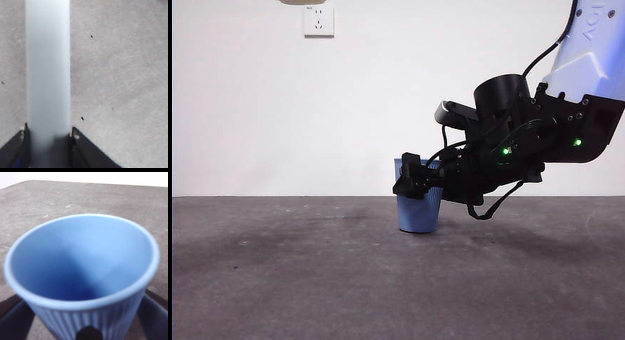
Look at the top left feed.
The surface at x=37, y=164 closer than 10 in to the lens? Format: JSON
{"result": true}
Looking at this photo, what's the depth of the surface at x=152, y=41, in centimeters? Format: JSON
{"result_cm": 43.8}
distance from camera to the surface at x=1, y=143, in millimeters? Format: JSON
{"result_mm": 391}
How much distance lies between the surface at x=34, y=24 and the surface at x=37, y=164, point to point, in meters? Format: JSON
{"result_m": 0.056}
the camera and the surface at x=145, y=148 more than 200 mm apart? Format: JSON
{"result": true}
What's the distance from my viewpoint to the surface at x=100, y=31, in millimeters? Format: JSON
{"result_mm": 441}
